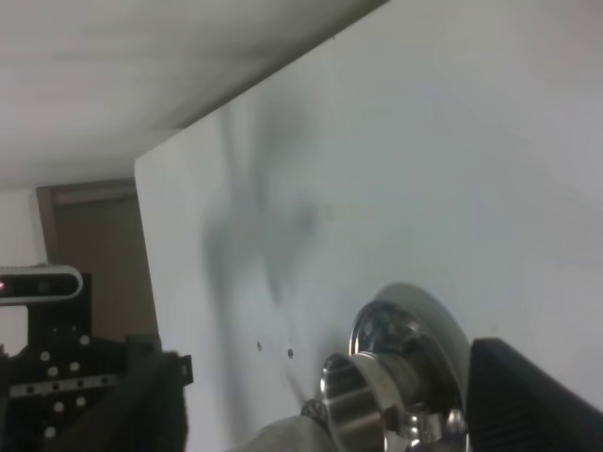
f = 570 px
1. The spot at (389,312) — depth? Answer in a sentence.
The spot at (389,312) sits about 29.1 centimeters away.
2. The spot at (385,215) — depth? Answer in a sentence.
The spot at (385,215) sits about 30.0 centimeters away.
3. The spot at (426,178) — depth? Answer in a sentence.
The spot at (426,178) sits about 26.7 centimeters away.
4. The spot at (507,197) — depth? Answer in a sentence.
The spot at (507,197) sits about 22.6 centimeters away.
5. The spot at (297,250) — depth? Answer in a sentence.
The spot at (297,250) sits about 40.1 centimeters away.
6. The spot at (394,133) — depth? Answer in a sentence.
The spot at (394,133) sits about 28.3 centimeters away.
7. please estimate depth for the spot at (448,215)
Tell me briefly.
Maybe 25.7 centimeters.
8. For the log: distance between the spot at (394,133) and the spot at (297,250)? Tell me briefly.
Close to 14.2 centimeters.
